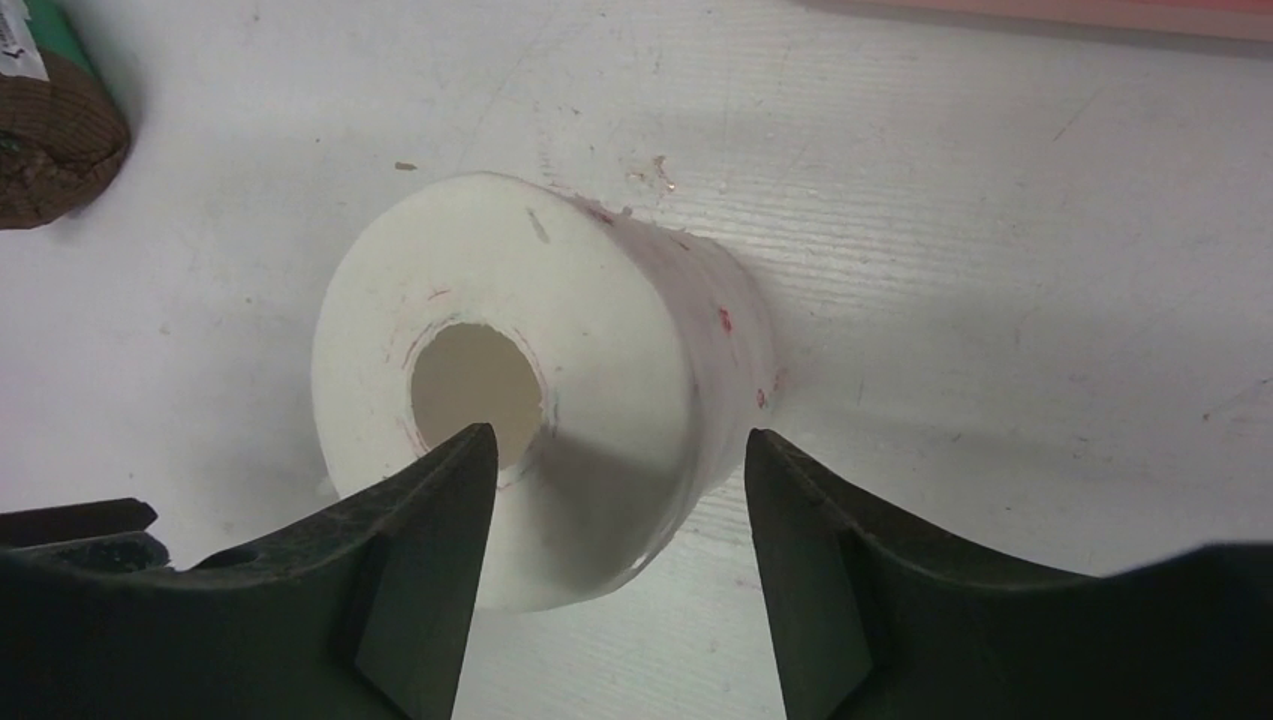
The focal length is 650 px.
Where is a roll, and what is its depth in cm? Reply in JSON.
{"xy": [545, 318], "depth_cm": 15.2}
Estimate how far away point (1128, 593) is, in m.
0.039
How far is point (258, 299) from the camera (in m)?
0.346
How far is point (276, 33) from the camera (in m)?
0.327
